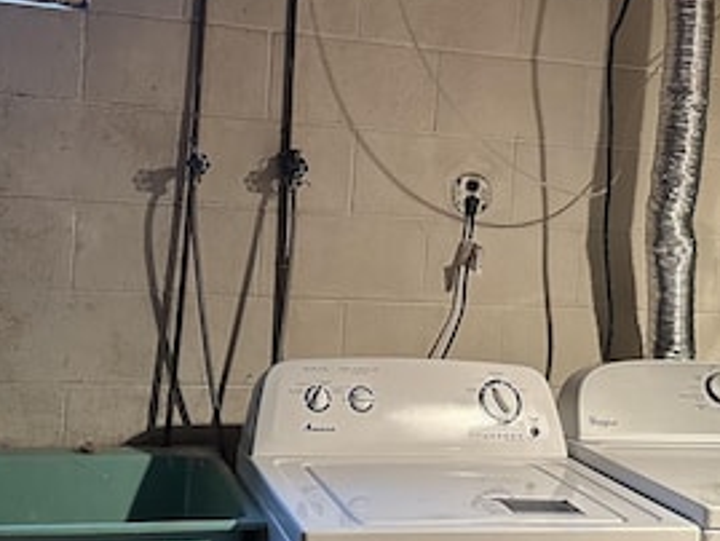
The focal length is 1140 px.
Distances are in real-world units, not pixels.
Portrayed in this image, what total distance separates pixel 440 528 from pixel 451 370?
0.55 metres

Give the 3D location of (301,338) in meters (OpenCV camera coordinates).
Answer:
(-0.12, 0.14, 2.35)

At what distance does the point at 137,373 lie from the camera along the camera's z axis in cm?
228

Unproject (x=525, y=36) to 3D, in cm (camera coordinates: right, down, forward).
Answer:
(36, -51, 243)

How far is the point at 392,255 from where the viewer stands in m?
2.38

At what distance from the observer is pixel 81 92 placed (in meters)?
2.20

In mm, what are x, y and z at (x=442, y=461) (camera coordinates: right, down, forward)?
(150, 341, 2060)

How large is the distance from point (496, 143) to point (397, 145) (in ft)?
0.73

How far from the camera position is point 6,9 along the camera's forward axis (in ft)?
7.07

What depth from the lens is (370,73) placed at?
7.69 ft

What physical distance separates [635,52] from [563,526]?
1.23 meters

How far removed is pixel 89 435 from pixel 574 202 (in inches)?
44.2

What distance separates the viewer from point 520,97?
2434 mm

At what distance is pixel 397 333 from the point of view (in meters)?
2.40

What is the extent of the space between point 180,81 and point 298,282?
466 mm

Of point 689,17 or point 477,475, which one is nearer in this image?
point 477,475

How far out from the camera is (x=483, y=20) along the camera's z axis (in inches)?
94.5

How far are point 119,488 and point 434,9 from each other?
3.78 ft

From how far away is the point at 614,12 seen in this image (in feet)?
8.14
